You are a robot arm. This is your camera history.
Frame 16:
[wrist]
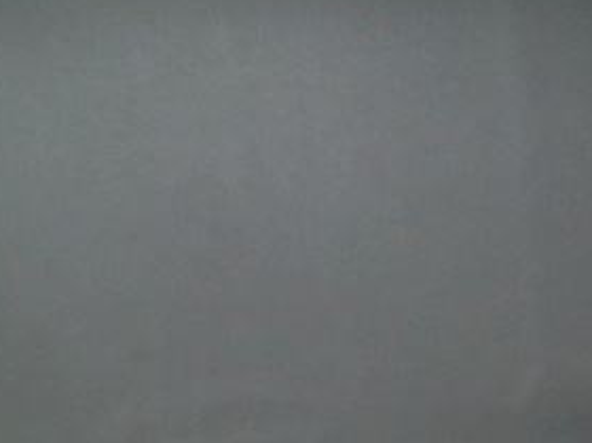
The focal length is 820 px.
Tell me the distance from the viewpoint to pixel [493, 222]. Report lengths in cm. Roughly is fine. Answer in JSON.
{"answer_cm": 58}
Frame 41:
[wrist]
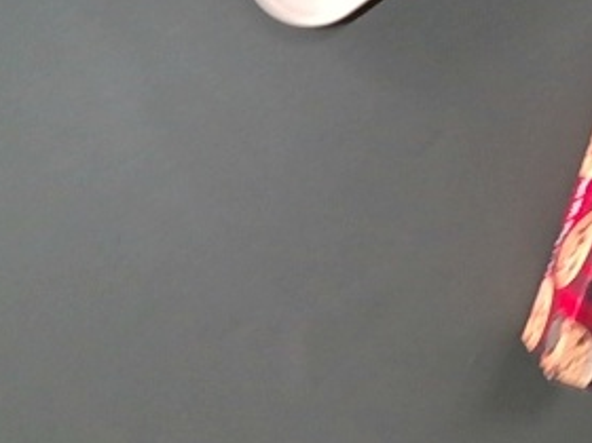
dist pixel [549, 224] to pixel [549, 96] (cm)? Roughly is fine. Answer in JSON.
{"answer_cm": 7}
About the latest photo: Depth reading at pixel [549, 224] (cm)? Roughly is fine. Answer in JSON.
{"answer_cm": 46}
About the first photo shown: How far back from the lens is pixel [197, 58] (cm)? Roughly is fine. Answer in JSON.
{"answer_cm": 62}
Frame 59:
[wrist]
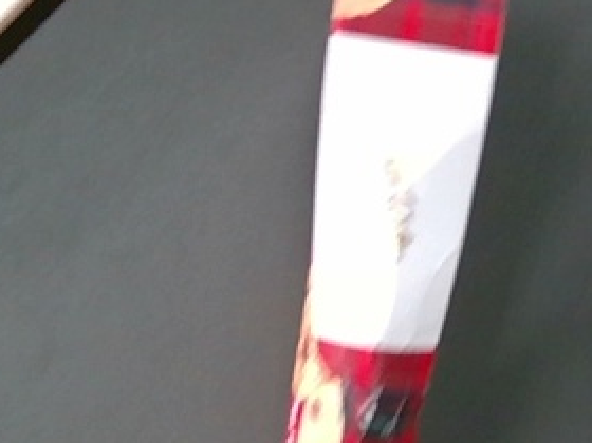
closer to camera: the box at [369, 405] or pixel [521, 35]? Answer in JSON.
{"answer": "box at [369, 405]"}
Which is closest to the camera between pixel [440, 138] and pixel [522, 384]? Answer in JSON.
{"answer": "pixel [440, 138]"}
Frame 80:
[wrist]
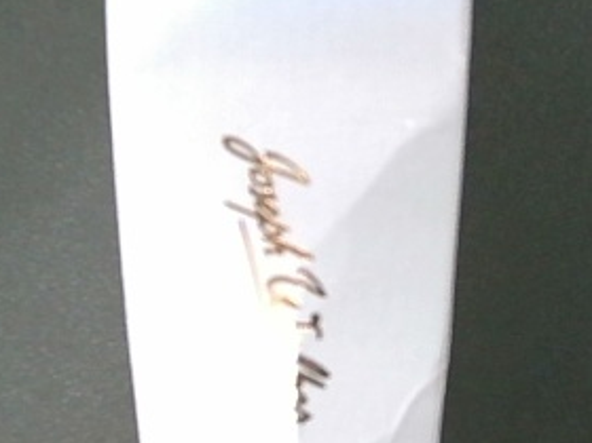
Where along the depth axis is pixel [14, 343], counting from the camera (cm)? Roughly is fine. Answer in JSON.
{"answer_cm": 18}
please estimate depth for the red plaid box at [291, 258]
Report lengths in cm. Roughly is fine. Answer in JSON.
{"answer_cm": 8}
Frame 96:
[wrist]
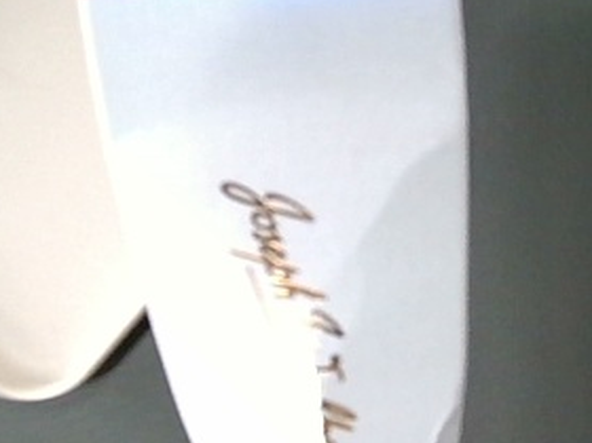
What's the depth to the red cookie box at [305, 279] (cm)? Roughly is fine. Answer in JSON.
{"answer_cm": 8}
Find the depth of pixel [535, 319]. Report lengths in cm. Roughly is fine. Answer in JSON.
{"answer_cm": 25}
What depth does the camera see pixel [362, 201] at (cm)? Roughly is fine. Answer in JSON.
{"answer_cm": 8}
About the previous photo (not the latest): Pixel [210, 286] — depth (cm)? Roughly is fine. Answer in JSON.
{"answer_cm": 8}
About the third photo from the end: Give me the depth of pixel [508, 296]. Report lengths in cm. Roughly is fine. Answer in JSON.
{"answer_cm": 27}
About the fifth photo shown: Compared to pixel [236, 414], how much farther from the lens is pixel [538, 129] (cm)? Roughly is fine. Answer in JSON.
{"answer_cm": 17}
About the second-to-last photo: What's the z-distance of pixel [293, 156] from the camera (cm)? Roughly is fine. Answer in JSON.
{"answer_cm": 8}
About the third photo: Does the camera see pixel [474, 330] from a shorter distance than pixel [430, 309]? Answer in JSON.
{"answer": false}
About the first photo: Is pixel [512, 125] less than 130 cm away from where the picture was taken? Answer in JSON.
{"answer": true}
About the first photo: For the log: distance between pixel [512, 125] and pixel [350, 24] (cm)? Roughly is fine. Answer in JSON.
{"answer_cm": 14}
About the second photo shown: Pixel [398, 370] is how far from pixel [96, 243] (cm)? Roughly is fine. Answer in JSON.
{"answer_cm": 19}
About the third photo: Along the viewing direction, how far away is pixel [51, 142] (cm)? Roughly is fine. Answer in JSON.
{"answer_cm": 29}
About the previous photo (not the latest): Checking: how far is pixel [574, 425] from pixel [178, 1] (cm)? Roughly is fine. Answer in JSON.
{"answer_cm": 12}
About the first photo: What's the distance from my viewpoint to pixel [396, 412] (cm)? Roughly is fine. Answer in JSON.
{"answer_cm": 59}
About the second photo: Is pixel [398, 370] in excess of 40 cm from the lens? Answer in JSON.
{"answer": true}
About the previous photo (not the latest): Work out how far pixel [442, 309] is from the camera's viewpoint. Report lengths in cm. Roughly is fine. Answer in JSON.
{"answer_cm": 8}
